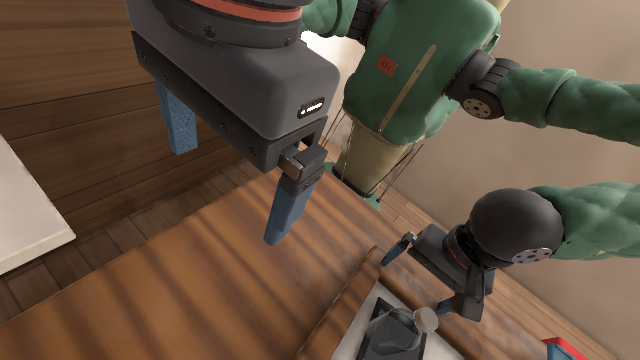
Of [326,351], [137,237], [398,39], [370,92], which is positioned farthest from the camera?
[137,237]

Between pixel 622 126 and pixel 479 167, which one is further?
pixel 479 167

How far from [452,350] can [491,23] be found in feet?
2.447

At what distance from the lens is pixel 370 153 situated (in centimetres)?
118.9

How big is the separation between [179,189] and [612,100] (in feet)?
5.167

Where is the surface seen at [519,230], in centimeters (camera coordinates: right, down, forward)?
(21.1, 5.3, 25.4)

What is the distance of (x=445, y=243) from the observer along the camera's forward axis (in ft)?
1.135

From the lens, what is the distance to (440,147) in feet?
4.858

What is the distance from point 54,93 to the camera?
660 millimetres

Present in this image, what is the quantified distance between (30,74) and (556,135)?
1.923 metres

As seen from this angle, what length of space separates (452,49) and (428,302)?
25.02 inches

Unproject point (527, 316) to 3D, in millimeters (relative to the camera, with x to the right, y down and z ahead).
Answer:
(1240, 816, 1434)

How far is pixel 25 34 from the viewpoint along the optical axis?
21.91 inches

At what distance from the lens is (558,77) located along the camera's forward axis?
1.725ft

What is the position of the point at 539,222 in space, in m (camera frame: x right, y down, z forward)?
(0.227, 0.044, 0.249)

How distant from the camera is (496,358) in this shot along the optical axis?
404 mm

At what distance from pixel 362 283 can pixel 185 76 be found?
406mm

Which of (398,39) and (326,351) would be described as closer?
(326,351)

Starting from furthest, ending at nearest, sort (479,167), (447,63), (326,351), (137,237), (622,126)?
1. (479,167)
2. (137,237)
3. (447,63)
4. (622,126)
5. (326,351)

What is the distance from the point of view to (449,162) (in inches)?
58.66

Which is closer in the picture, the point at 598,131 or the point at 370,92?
the point at 598,131

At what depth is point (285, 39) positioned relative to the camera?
10.5 cm

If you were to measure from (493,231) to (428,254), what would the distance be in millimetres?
109
